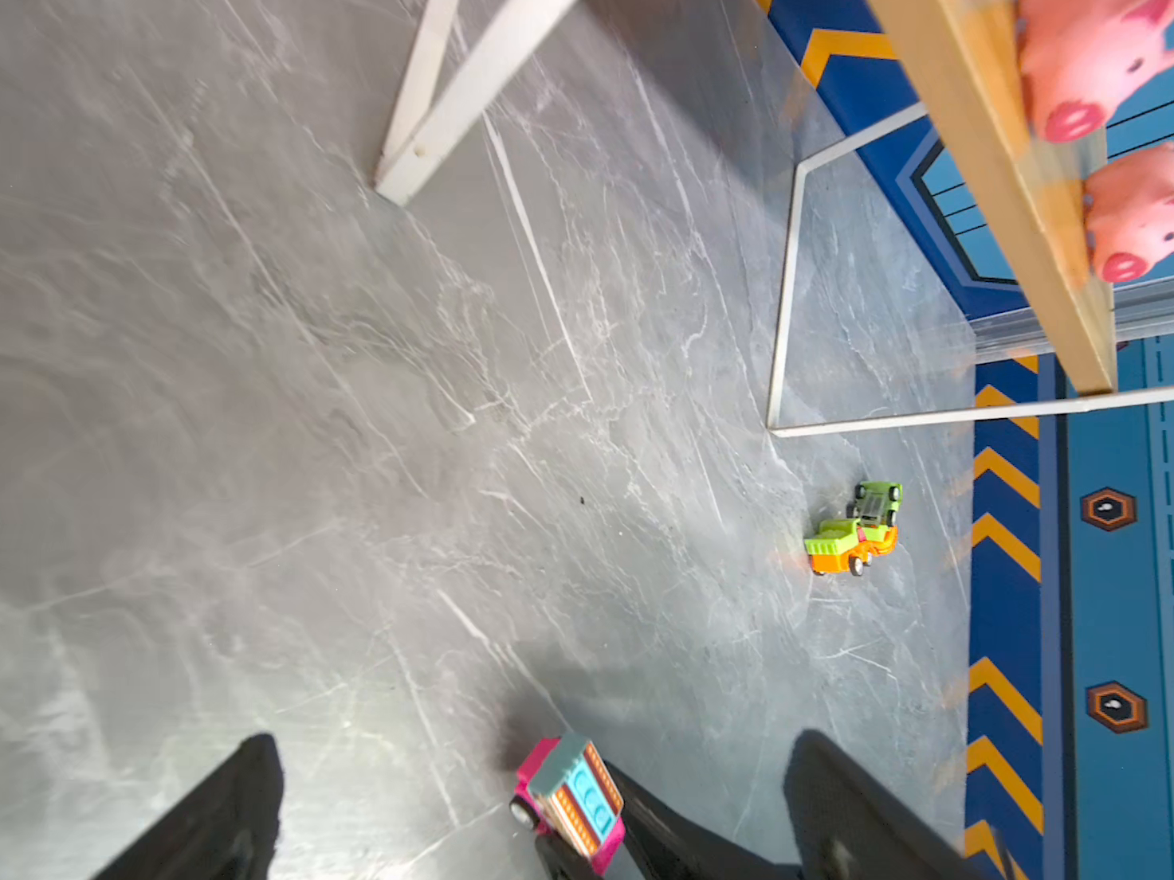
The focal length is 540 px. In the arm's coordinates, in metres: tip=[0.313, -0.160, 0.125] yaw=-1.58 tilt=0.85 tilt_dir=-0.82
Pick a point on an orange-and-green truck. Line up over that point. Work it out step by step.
Orange-and-green truck: at (858, 537)
Spot straight below the gripper: (319, 640)
Offset right in the image ~ 0.362 m
Offset up in the image ~ 0.018 m
Image right, in the arm's axes = (cos(yaw), sin(yaw)) = (cos(-1.58), sin(-1.58)) = (-0.009, -1.000)
Image up, in the arm's axes = (-sin(yaw), cos(yaw)) = (1.000, -0.009)
Move = offset right * image right + offset up * image up = 0.362 * (-0.009, -1.000) + 0.018 * (1.000, -0.009) = (0.015, -0.362) m
Target = tip + move = (0.313, -0.160) + (0.015, -0.362) = (0.328, -0.522) m
Distance to move = sqrt(0.015**2 + (-0.362)**2) = 0.362 m
Lined up to begin with (within 0.02 m)? 0.362 >= 0.02, so no
